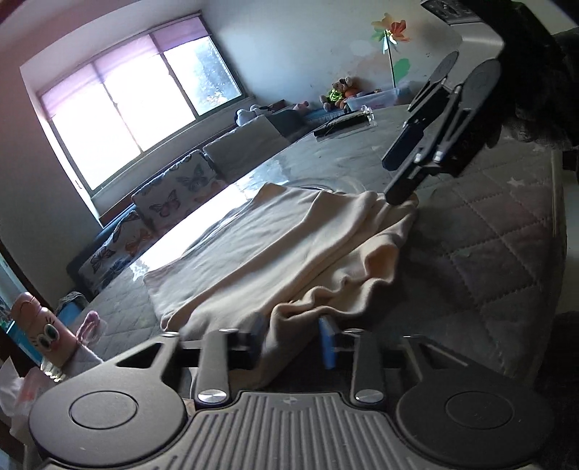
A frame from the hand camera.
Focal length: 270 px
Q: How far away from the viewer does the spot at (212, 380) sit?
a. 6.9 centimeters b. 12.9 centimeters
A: a.
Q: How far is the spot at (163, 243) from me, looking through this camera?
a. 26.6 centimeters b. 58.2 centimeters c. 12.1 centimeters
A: b.
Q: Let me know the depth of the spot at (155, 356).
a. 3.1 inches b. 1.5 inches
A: a.
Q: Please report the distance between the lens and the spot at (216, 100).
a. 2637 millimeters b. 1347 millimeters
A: a.
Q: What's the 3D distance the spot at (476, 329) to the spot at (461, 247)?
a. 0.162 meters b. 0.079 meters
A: b.
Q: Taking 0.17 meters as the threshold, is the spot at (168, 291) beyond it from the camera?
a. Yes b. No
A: a.
